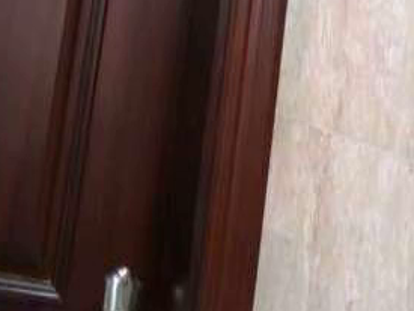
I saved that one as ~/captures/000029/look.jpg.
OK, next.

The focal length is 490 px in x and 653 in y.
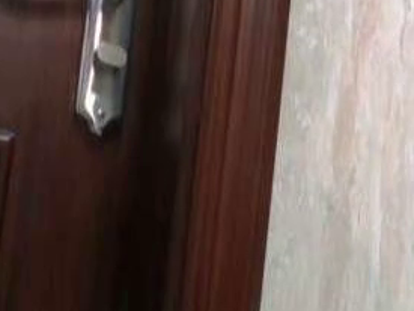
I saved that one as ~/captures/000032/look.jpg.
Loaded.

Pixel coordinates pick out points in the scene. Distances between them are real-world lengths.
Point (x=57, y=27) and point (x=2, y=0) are 48 mm apart.
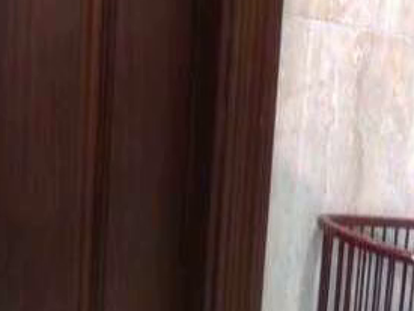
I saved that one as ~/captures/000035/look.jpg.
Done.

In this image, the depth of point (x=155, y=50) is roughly 682 mm.
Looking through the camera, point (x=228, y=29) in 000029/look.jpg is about 568 mm away.
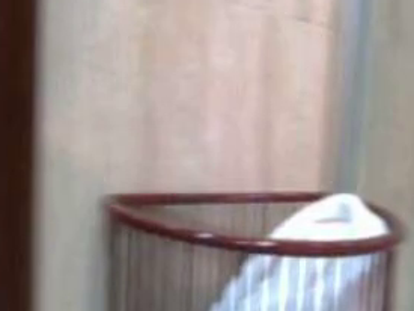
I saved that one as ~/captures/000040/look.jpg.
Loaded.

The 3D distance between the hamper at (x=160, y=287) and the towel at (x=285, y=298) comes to 204 mm.
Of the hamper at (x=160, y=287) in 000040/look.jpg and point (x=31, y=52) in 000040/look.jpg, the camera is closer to point (x=31, y=52) in 000040/look.jpg.
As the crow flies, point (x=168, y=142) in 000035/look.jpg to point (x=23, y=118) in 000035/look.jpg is 195 mm.
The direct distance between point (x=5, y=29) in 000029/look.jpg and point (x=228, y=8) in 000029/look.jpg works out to 259 mm.
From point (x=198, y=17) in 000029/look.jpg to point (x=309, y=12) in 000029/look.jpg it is 141 mm.
